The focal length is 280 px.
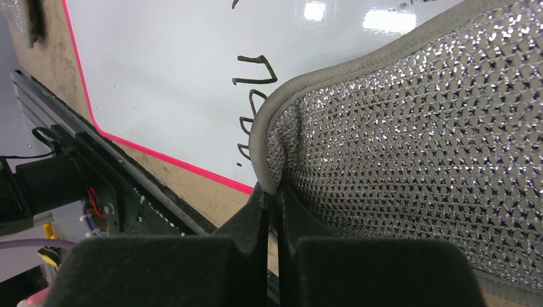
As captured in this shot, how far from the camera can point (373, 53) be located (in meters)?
0.102

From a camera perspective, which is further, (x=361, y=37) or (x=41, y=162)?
(x=41, y=162)

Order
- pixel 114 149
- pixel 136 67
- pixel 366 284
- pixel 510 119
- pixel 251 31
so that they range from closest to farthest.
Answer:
pixel 366 284 → pixel 510 119 → pixel 251 31 → pixel 136 67 → pixel 114 149

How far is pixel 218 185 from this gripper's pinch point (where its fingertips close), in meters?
0.063

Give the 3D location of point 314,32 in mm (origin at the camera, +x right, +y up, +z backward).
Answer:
(16, 54, -120)

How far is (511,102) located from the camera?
0.279ft

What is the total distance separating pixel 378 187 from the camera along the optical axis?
0.115 metres

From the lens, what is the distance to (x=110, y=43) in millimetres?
239

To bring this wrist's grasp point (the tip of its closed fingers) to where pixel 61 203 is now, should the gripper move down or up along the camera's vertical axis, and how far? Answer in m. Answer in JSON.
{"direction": "down", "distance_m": 0.030}

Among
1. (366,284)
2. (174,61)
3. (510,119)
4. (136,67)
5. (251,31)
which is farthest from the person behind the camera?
(136,67)

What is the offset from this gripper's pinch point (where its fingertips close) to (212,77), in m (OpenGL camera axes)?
(-0.037, 0.074, -0.020)

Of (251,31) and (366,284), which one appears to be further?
(251,31)

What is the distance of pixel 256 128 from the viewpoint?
0.121m

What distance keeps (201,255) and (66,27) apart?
0.370m

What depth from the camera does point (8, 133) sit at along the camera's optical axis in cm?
52.1

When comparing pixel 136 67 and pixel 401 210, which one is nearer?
pixel 401 210

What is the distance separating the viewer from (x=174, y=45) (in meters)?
0.183

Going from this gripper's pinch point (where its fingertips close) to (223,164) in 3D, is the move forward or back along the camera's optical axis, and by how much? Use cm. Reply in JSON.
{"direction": "forward", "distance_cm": 3.7}

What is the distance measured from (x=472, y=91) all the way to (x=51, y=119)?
52.5 centimetres

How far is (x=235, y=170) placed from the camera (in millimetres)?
179

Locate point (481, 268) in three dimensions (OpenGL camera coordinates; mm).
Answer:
(77, -42, -103)

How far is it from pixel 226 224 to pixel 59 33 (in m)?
0.355

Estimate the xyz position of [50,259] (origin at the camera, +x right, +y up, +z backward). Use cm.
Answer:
(-51.4, -23.3, -62.4)

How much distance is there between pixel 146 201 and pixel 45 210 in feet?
0.512

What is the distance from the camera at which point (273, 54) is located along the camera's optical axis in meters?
0.136

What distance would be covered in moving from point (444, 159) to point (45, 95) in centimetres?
52.1

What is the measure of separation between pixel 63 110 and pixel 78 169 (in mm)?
95
